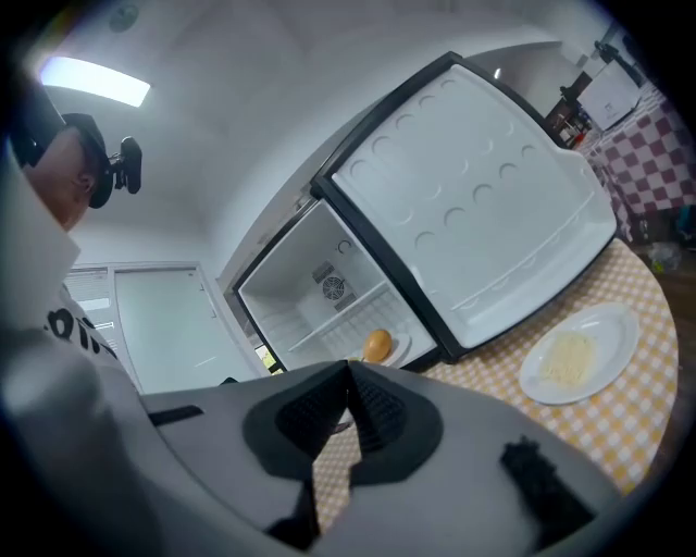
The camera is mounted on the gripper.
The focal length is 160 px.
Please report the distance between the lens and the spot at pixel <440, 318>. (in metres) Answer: Somewhere near 0.254 m.
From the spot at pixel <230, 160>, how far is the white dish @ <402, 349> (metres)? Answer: roughly 2.596 m
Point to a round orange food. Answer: <377, 346>
